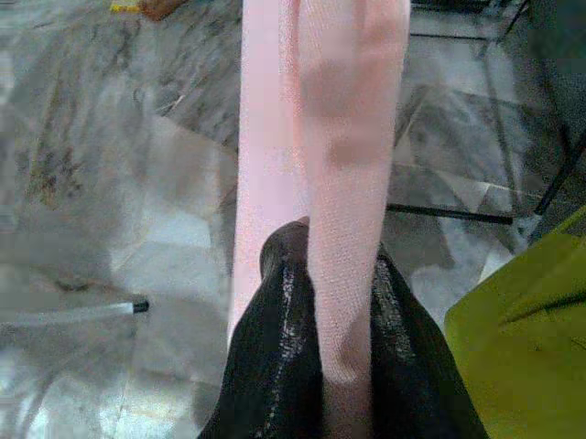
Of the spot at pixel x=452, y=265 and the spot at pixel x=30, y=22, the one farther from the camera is the spot at pixel x=30, y=22.
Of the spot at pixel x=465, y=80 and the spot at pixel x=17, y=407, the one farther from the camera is the spot at pixel x=465, y=80.
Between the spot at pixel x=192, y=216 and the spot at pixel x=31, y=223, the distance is 15.3 in.
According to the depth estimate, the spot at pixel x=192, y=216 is 33.9 in from the camera.
